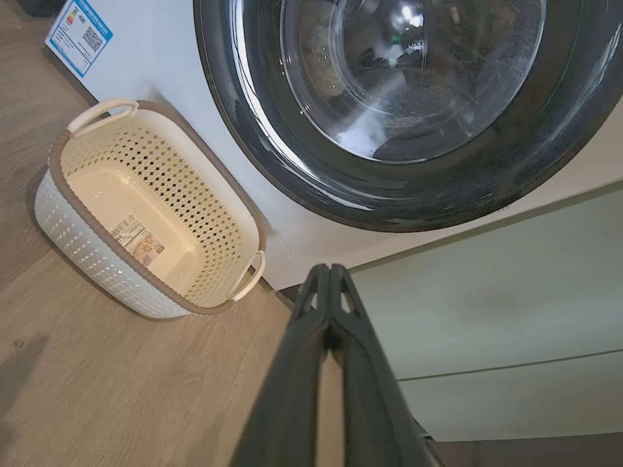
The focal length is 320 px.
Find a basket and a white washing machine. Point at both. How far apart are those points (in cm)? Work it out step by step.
Basket: at (145, 211), depth ~ 55.0 cm
White washing machine: at (405, 119), depth ~ 43.8 cm
Offset in the image plane ~ 44.4 cm
Depth offset = 55.0 - 43.8 = 11.2 cm
Distance = sqrt(offset in the image plane**2 + depth offset**2) = sqrt(44.4**2 + 11.2**2) = 45.8 cm
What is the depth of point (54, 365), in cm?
38.2
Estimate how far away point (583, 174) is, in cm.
40.6
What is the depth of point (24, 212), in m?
0.404
